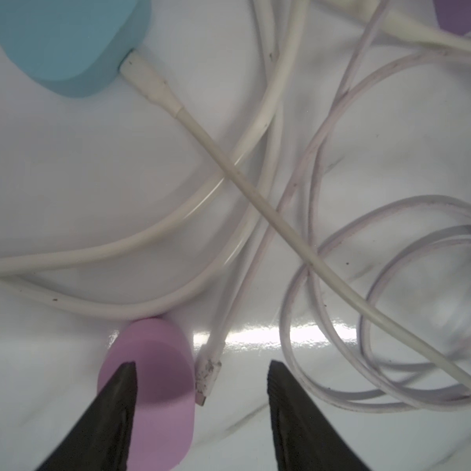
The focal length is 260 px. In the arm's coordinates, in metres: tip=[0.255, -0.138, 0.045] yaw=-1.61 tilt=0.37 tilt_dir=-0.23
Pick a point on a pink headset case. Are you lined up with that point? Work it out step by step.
Pink headset case: pixel (152, 379)
Where the gripper would land: (198, 331)
Error right in the image ≈ -0.019 m
Error up in the image ≈ -0.004 m
Image right, in the arm's axes = (cos(yaw), sin(yaw)) = (cos(-1.61), sin(-1.61)) = (-0.039, -0.999)
Image up, in the arm's axes = (-sin(yaw), cos(yaw)) = (0.999, -0.039)
Move = error right × image right + error up × image up = -0.019 × (-0.039, -0.999) + (-0.004) × (0.999, -0.039) = (-0.003, 0.019) m
Goal = tip + move = (0.255, -0.138) + (-0.003, 0.019) = (0.252, -0.119) m
Length of the move = √((-0.003)² + 0.019²) = 0.019 m
Lined up (within 0.02 m)? 0.019 < 0.02, so yes
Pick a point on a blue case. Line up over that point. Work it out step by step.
Blue case: pixel (67, 41)
Where the gripper would land: (198, 331)
Error right in the image ≈ -0.044 m
Error up in the image ≈ 0.107 m
Image right, in the arm's axes = (cos(yaw), sin(yaw)) = (cos(-1.61), sin(-1.61)) = (-0.039, -0.999)
Image up, in the arm's axes = (-sin(yaw), cos(yaw)) = (0.999, -0.039)
Move = error right × image right + error up × image up = -0.044 × (-0.039, -0.999) + 0.107 × (0.999, -0.039) = (0.109, 0.040) m
Goal = tip + move = (0.255, -0.138) + (0.109, 0.040) = (0.364, -0.098) m
Length of the move = √(0.109² + 0.040²) = 0.116 m
Lined up to begin with (within 0.02 m)? 0.116 ≥ 0.02, so no
